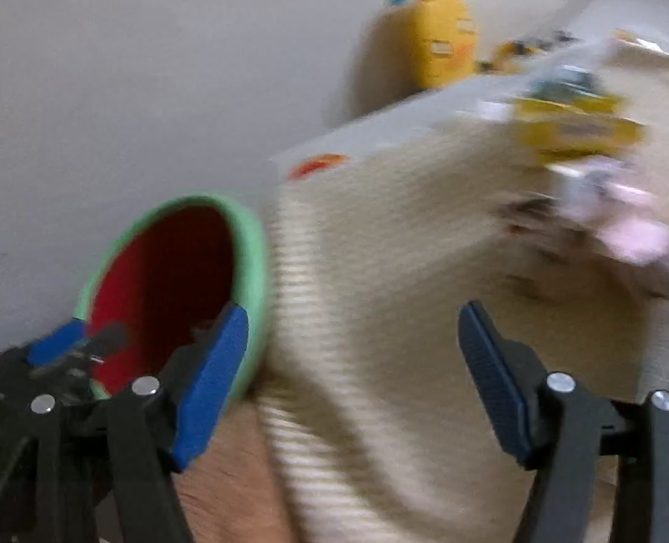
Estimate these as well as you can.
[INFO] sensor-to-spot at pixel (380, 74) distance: 66.5 centimeters
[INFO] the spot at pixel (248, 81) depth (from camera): 52.9 centimeters
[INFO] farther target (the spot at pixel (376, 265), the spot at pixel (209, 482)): the spot at pixel (376, 265)
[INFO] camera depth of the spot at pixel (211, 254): 44.6 centimeters
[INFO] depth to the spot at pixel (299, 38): 52.6 centimeters
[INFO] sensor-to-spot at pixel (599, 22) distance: 87.1 centimeters
